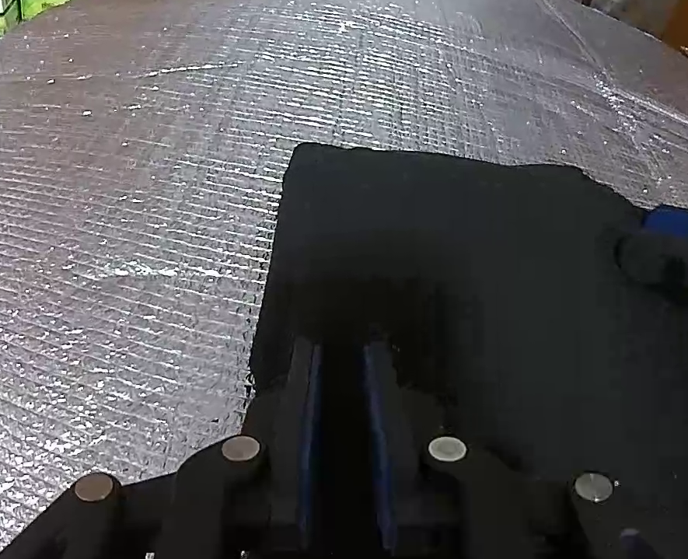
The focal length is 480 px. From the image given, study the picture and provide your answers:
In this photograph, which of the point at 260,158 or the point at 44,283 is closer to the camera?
the point at 44,283

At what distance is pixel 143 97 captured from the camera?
0.224 m

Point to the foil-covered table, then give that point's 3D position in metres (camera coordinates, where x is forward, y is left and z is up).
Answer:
[75,191], at (0.178, 0.115, 0.035)

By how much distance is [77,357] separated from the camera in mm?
136

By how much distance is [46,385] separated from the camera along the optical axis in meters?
0.128

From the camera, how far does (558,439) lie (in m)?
0.126

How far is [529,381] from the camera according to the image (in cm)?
13.6

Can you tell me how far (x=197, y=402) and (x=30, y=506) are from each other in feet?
0.207

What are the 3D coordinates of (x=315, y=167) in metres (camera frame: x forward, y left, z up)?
(0.189, 0.012, 0.045)

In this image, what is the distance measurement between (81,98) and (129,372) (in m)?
0.169

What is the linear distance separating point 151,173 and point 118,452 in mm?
120

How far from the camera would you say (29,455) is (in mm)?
113

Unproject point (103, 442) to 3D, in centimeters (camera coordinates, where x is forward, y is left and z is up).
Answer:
(12.2, 7.0, -4.9)

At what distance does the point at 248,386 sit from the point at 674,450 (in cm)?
14.6

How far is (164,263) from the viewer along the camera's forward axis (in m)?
0.164

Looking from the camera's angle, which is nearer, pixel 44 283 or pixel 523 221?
pixel 44 283

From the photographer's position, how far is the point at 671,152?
28.7 cm

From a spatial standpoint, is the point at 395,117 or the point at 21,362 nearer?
the point at 21,362
